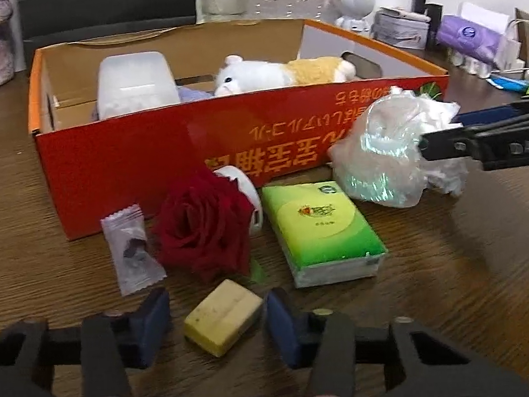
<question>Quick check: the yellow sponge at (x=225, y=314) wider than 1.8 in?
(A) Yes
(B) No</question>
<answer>B</answer>
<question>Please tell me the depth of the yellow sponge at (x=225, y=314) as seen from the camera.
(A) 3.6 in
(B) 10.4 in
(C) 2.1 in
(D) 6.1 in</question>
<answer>D</answer>
